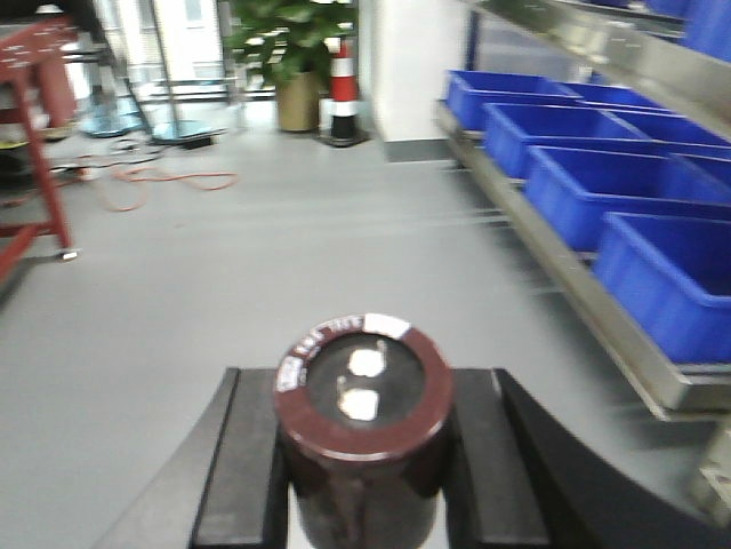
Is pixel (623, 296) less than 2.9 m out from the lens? yes
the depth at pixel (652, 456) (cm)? 134.6 cm
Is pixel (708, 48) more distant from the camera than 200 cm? no
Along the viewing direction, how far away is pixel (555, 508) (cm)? 8.3 cm
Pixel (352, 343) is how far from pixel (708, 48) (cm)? 117.1 cm
